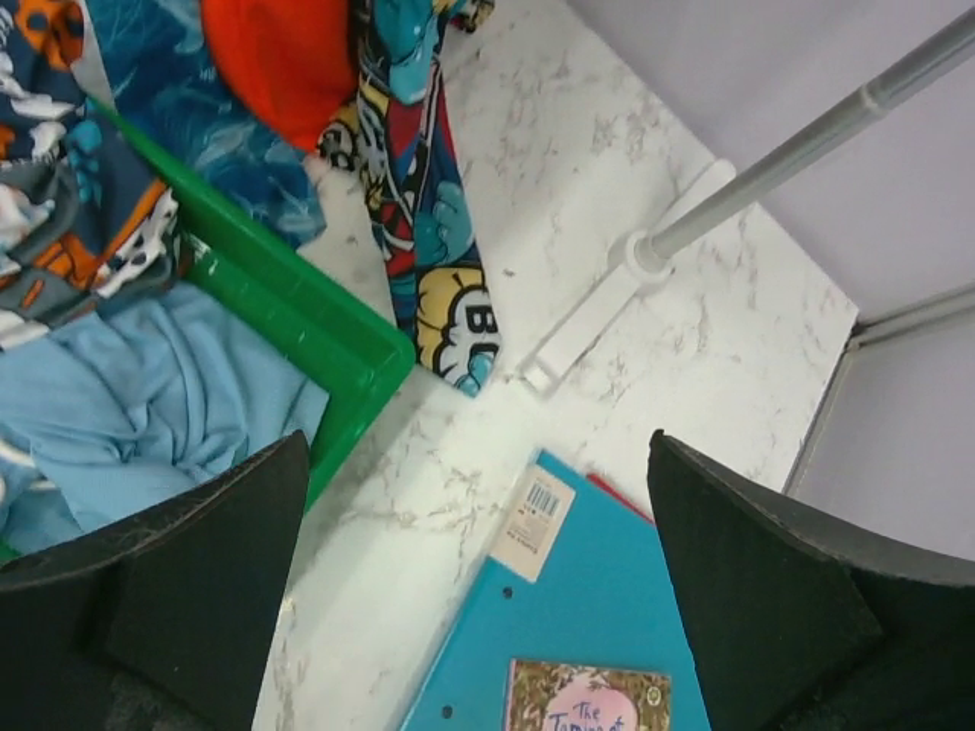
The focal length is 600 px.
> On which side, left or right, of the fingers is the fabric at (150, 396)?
left
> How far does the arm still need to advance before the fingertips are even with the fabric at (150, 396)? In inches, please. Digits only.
5.6
